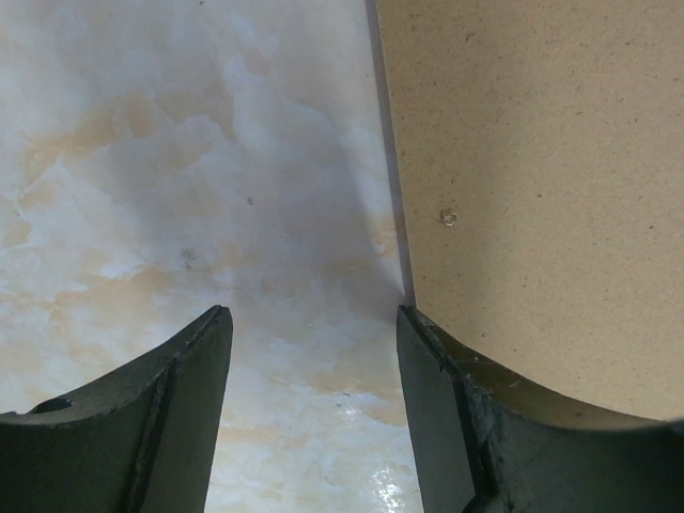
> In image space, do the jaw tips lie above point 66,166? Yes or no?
No.
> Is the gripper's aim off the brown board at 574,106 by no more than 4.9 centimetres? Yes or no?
no
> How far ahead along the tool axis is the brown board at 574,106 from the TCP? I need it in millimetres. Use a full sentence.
In the pointing direction, the distance still to close between the jaws and the brown board at 574,106 is 21 millimetres.
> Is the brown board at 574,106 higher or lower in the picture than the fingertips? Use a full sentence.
The brown board at 574,106 is higher in the picture.
